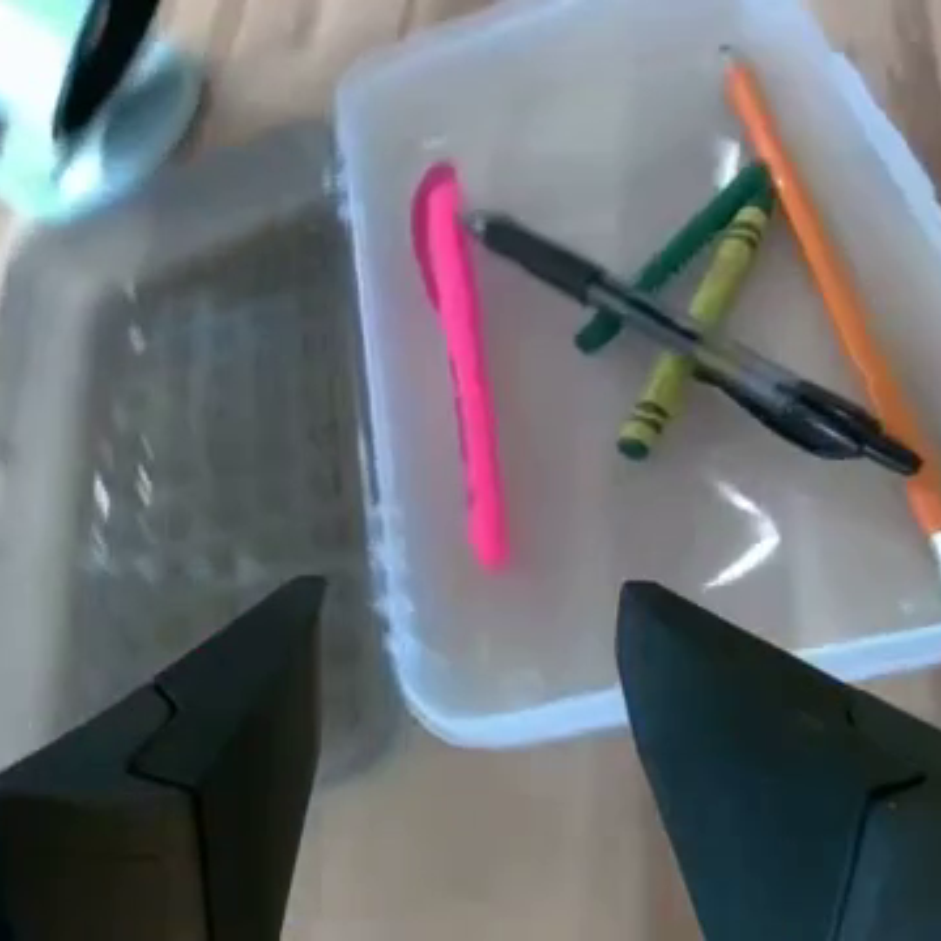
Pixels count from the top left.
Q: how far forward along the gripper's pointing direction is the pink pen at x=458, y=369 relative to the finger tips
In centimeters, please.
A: It's 13.6 cm.
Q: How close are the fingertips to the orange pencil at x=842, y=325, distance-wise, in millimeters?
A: 151 mm in a straight line.
